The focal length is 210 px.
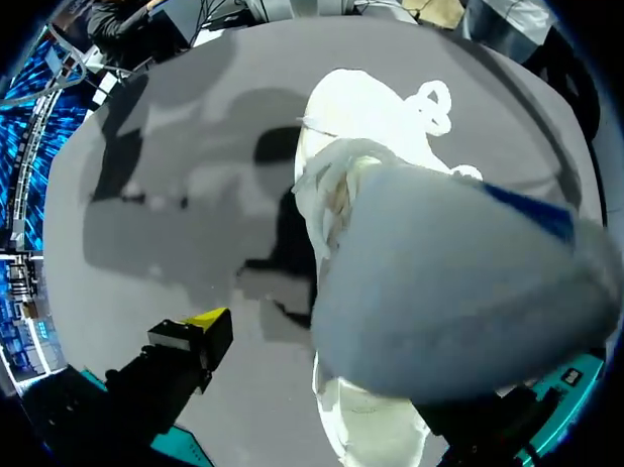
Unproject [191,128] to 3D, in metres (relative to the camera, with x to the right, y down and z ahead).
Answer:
(-0.132, -0.116, 0.187)

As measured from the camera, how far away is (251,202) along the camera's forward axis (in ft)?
0.59

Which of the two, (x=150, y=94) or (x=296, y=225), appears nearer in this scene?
(x=296, y=225)

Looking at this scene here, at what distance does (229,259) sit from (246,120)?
13.5cm

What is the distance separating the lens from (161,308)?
0.18 m

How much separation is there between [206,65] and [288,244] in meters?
0.26

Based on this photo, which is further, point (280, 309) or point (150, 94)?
point (150, 94)

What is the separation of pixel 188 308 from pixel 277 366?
0.10 meters

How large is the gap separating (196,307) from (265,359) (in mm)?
84

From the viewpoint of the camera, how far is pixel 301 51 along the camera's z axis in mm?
183

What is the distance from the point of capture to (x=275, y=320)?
17.3cm

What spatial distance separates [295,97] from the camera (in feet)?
0.59

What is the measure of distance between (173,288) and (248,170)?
0.14 m

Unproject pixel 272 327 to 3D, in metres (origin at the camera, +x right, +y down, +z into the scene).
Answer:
(-0.035, 0.083, 0.173)

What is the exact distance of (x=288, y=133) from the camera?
7.05 inches

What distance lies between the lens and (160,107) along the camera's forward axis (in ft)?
0.64

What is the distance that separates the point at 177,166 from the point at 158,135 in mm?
67

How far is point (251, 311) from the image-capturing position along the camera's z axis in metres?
0.17

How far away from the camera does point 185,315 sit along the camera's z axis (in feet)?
0.59

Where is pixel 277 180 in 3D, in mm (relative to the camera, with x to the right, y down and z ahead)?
(-30, -46, 178)
